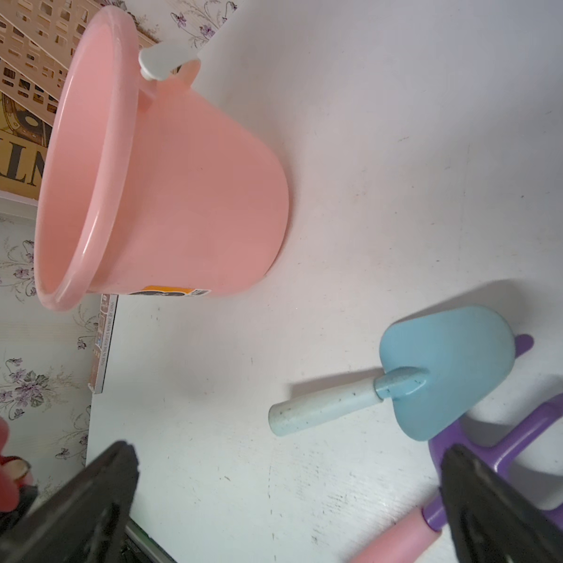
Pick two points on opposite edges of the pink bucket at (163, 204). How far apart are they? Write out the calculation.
Physical size ≈ 24.5 cm
Opposite edges: (48, 153), (287, 188)
Size in the image = √((287 − 48)² + (188 − 153)²) = 242 px
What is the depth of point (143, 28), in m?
0.535
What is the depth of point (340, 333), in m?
0.272
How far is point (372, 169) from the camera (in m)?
0.269
